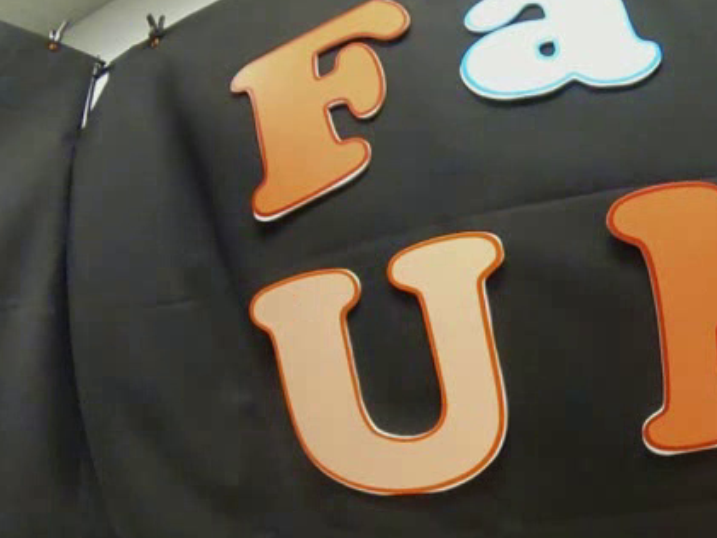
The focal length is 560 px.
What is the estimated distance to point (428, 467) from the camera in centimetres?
61.7

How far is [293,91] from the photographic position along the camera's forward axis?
77.6 cm

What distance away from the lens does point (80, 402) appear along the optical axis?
32.00 inches

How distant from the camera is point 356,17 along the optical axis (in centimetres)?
75.9

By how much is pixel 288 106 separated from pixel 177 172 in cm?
22.0

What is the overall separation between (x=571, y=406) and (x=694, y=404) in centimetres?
13.8

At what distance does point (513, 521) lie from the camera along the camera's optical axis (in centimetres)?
56.9

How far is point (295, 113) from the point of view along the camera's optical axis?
0.766 m

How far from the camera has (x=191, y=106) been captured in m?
0.868

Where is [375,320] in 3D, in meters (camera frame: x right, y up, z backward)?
(0.021, -0.072, -0.674)

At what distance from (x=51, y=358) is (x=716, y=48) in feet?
3.441

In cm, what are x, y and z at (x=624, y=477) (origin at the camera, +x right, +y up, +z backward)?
(29.2, -26.0, -51.3)

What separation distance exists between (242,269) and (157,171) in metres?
0.278

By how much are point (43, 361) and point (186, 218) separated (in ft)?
1.120

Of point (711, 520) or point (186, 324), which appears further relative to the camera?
point (186, 324)

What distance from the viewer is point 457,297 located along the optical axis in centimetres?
61.8

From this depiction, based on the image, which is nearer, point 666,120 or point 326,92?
point 666,120

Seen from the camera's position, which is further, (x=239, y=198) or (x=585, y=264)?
(x=239, y=198)

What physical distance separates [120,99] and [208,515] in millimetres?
847

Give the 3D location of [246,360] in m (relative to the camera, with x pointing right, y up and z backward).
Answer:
(-0.162, -0.137, -0.758)

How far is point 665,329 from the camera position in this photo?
49.2 centimetres
